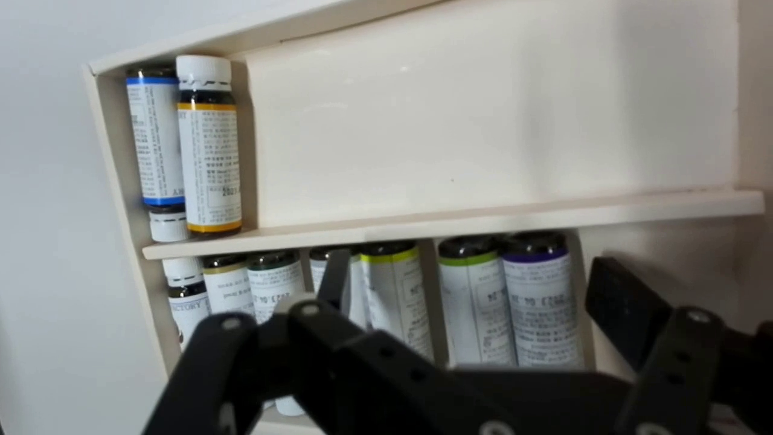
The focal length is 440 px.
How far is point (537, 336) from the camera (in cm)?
16.5
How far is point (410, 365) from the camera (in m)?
0.09
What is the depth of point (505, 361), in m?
0.17
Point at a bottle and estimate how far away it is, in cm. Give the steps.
Position in the image: (208, 104)
Edges: (203, 56), (214, 236)
Size in the image = sqrt((214 - 203)^2 + (236 - 56)^2) = 180 px
Real size: about 8.1 cm
Depth = focal length * real size / size in the image = 440 * 8.1 / 180 = 19.8 cm
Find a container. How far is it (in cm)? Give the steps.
Position in the image: (535, 252)
Edges: (510, 305), (575, 297)
Size in the image = sqrt((575 - 510)^2 + (305 - 297)^2) = 65 px
Real size: about 2.3 cm
Depth = focal length * real size / size in the image = 440 * 2.3 / 65 = 15.6 cm
